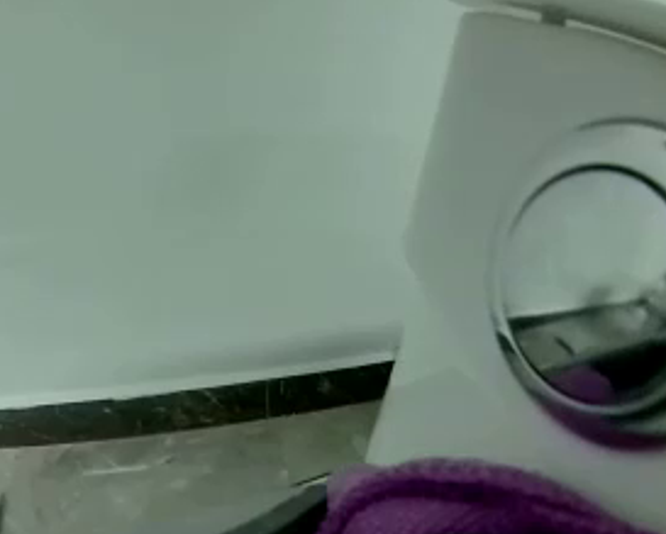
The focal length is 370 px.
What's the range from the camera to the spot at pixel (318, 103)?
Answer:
32.0 cm or so.
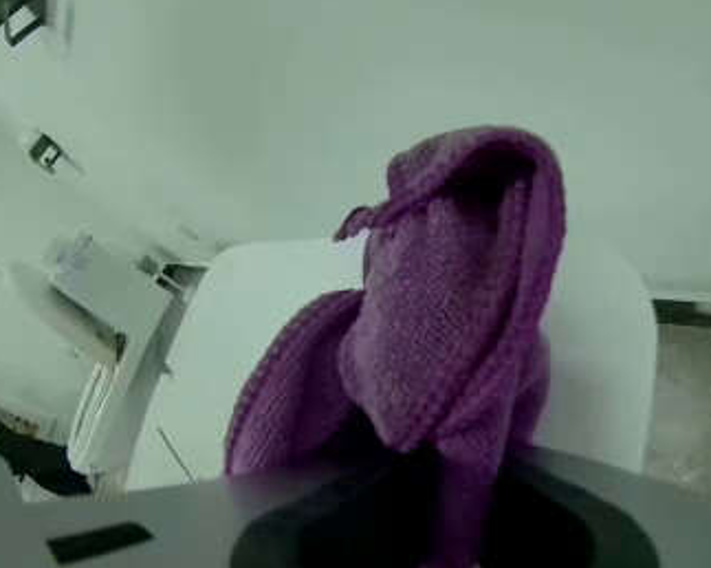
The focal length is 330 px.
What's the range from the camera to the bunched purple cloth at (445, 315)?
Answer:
8.3 cm or so.
